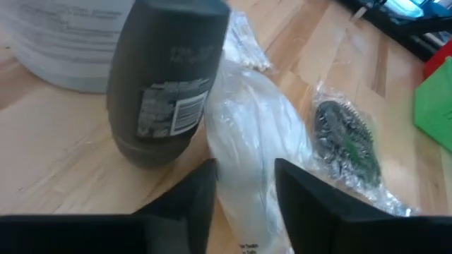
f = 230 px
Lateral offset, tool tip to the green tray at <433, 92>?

10.2 inches right

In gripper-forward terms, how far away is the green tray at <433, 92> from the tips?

7.9 inches

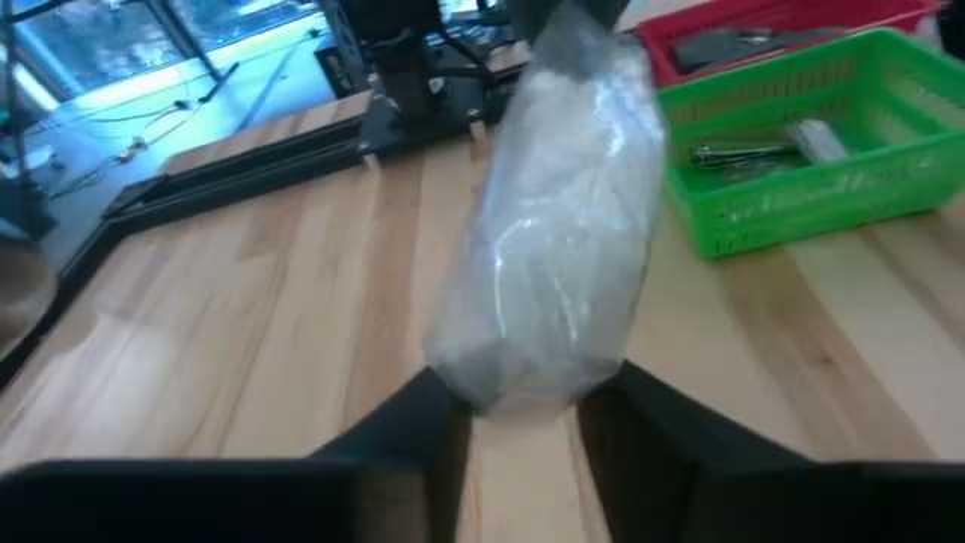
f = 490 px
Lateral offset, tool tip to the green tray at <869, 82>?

8.7 inches right

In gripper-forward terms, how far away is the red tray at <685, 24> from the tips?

13.2 inches

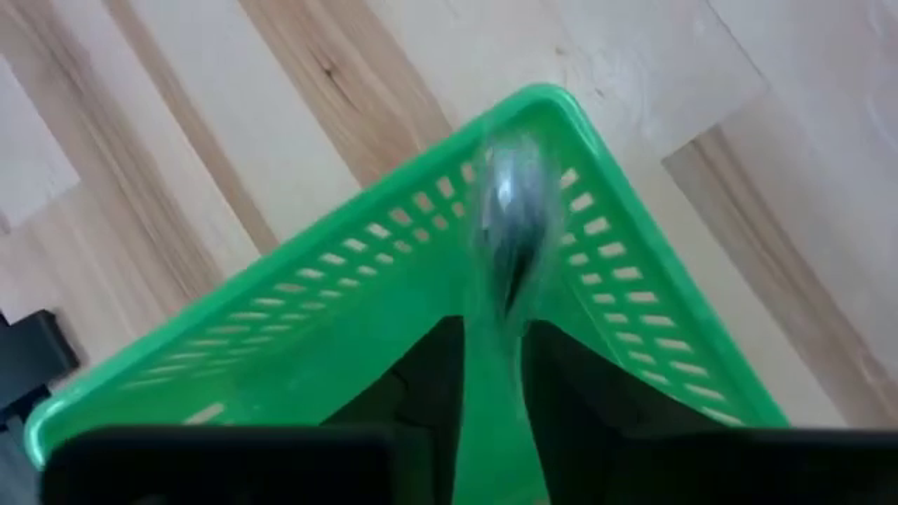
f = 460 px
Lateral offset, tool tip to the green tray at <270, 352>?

2.9 inches left

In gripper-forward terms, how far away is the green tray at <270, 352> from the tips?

1.6 inches

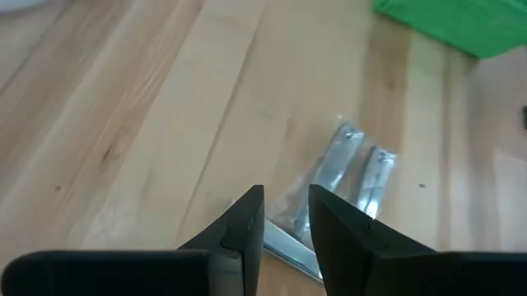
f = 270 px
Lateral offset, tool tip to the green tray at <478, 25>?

6.7 inches right

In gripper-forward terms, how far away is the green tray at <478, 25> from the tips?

5.9 inches

